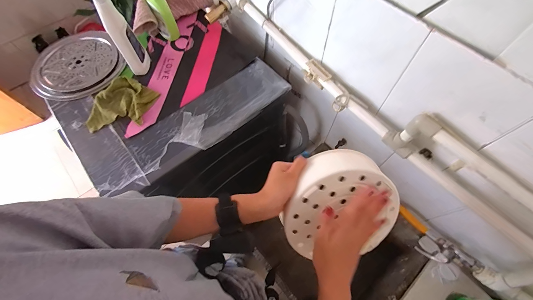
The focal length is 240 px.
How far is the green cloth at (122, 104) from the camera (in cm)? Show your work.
Opposite edges: (94, 97), (158, 97)
Physical size: about 16.9 cm
Size in the image = 158 - 94 = 64 px
Depth = focal length * physical size / size in the image = 240 * 16.9 / 64 = 63.4 cm
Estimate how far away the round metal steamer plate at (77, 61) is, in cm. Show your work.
Opposite edges: (31, 89), (116, 47)
Physical size: about 27.4 cm
Size in the image = sqrt((116 - 31)^2 + (89 - 47)^2) = 95 px
Depth = focal length * physical size / size in the image = 240 * 27.4 / 95 = 69.2 cm
